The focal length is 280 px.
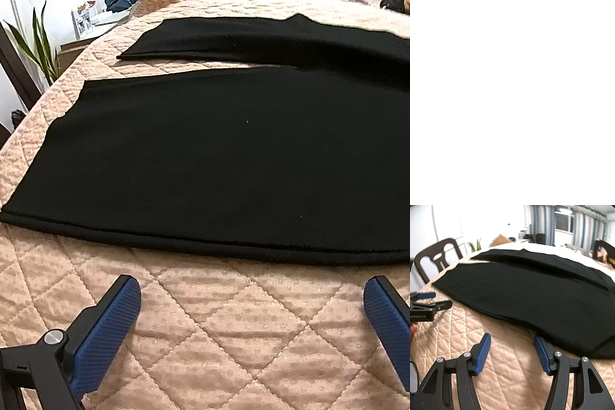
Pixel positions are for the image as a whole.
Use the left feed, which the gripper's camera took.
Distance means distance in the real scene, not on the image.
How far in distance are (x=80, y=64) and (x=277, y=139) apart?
262 mm

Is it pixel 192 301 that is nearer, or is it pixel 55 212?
pixel 192 301

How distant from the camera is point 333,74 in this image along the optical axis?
21.5 centimetres

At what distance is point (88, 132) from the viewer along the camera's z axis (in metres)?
0.195

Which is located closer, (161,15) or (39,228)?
(39,228)

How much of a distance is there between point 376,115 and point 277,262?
143 mm

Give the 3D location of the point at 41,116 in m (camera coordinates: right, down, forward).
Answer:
(-0.157, -0.079, 0.227)

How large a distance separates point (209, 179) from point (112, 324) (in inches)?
3.54

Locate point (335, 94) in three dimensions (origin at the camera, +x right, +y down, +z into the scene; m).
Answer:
(0.101, -0.088, 0.195)

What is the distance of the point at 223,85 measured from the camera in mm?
213

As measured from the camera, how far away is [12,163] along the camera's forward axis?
18.9 centimetres

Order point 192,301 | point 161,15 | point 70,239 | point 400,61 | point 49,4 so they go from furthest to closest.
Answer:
1. point 49,4
2. point 161,15
3. point 400,61
4. point 70,239
5. point 192,301

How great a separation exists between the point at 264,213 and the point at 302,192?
25 mm

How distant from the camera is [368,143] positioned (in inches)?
6.19

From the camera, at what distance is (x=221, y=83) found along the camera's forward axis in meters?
0.215

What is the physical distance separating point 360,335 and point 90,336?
101mm

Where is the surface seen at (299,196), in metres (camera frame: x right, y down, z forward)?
(0.048, -0.004, 0.138)

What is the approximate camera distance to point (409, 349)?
61 mm

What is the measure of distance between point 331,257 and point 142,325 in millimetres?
87

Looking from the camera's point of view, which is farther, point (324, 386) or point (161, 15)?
point (161, 15)

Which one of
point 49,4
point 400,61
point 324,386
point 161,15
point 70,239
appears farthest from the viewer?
point 49,4

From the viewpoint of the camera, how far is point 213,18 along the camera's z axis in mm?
343

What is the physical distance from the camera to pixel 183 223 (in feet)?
0.449
